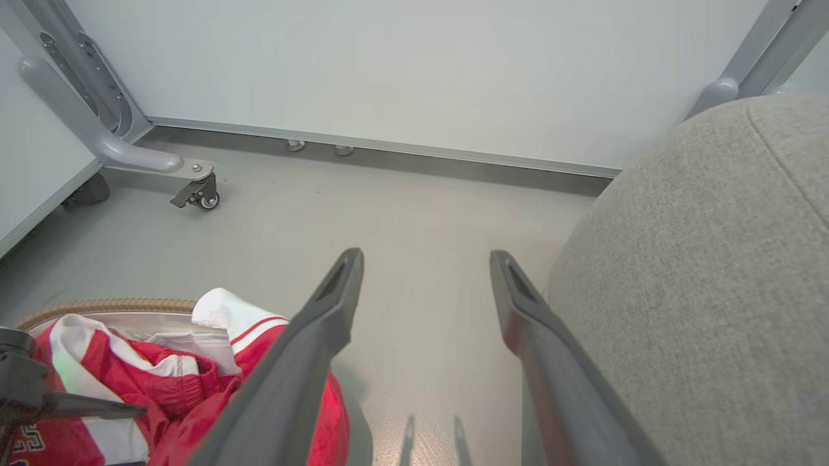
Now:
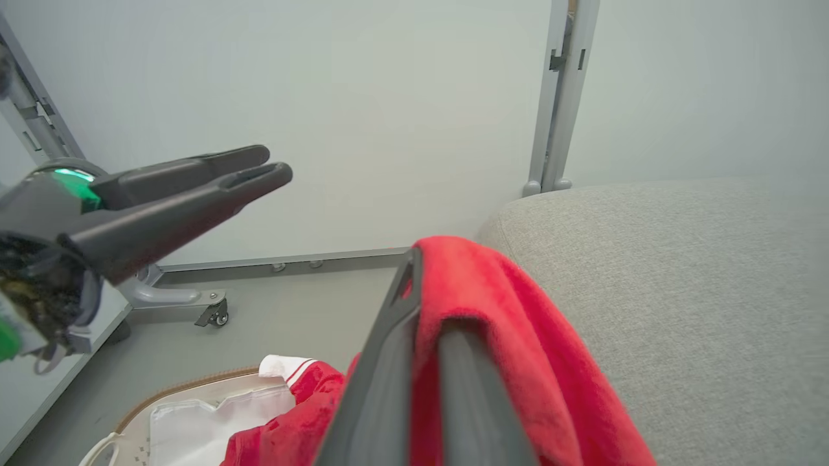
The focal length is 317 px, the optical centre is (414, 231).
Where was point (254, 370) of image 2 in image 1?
[188, 310]
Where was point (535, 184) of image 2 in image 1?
[729, 84]
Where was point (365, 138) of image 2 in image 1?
out of view
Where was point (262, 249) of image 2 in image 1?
[269, 115]
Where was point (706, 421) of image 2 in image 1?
out of view
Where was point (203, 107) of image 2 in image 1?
out of view
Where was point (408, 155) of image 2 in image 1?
out of view
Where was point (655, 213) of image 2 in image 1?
out of view
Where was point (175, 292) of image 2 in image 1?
[151, 155]
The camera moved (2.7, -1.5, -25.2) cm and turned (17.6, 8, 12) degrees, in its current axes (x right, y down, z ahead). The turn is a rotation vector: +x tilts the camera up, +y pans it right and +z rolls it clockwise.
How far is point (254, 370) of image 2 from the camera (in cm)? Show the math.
Same point in image 1: (188, 310)
Lens distortion: small
Without the rotation = (188, 310) rotated by (-17.6, -8, -12) degrees = (103, 516)
Shift in x = 103 − 254 = -151 px
Pixels from centre = 103 − 414 = -311 px
Depth = (focal length × move right − pixels from centre × move ahead) ÷ shift = (317 × 2.7 − (-311) × (-25.2)) ÷ (-151) = (855.9 − 7837.2) ÷ (-151) = -6981.3 ÷ (-151) = 46.2 cm
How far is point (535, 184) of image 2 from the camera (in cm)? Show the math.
Same point in image 1: (729, 84)
Lens distortion: too large to triangulate
Depth ≈ 72.1 cm
